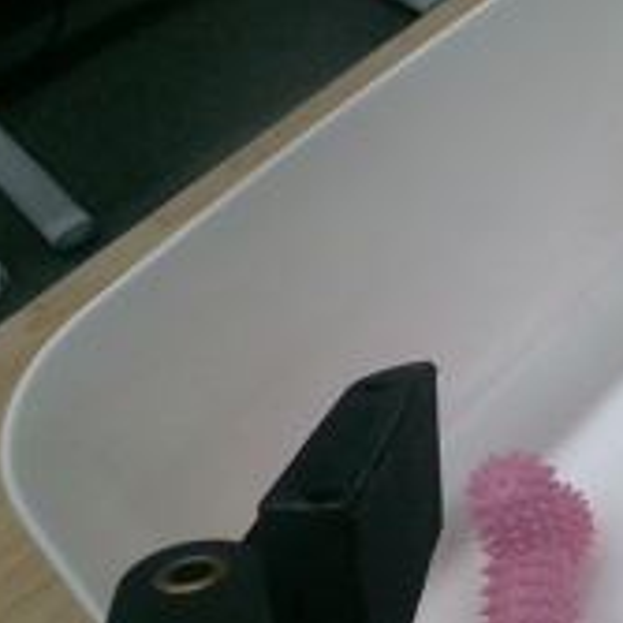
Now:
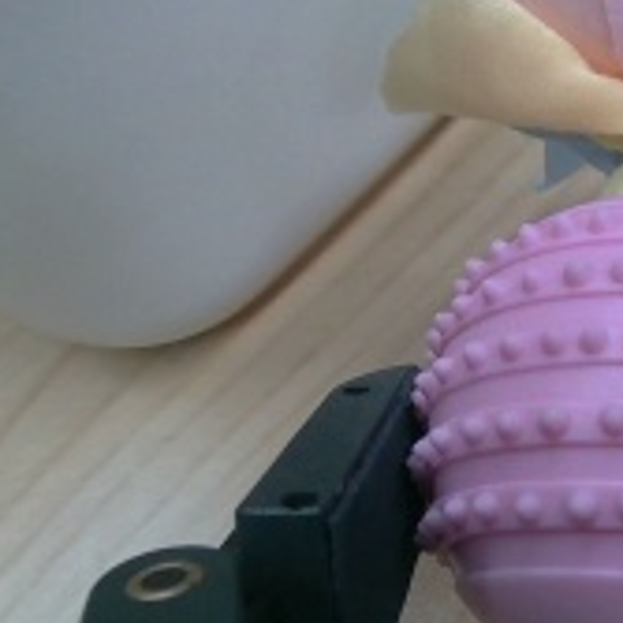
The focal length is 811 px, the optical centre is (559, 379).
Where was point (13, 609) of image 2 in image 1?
out of view
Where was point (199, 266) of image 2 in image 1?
out of view
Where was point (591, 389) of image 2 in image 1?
out of view
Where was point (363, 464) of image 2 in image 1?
on the gripper
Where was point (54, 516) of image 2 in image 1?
out of view
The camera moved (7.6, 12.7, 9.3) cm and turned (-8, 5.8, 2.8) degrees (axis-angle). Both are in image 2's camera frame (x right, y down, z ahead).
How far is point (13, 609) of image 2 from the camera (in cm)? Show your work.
Same point in image 1: out of view, so can't triangulate
Depth by eye ≈ 14.7 cm
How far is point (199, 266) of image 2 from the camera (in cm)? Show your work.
Same point in image 1: out of view, so can't triangulate
Depth by eye ≈ 14.3 cm
